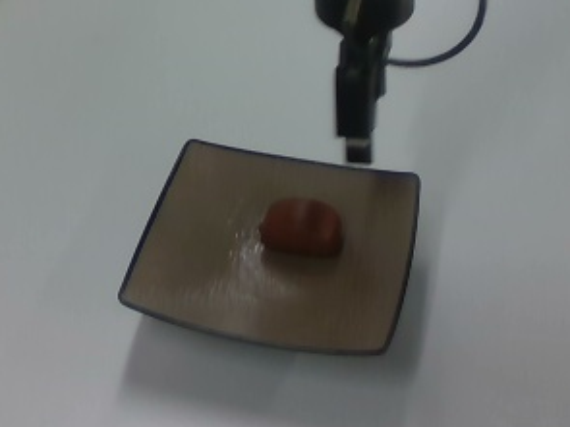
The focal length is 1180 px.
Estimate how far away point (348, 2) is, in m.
0.852
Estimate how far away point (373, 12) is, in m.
0.852
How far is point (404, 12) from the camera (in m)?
0.864
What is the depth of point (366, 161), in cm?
92.1
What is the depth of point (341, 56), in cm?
90.0
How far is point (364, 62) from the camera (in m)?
0.877
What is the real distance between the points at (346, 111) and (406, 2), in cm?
9.0
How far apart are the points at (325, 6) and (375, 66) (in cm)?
6.4
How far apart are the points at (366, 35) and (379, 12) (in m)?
0.021
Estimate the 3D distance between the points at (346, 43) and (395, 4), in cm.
4.6
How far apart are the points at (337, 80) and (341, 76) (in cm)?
0.4
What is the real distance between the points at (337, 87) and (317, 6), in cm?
6.5
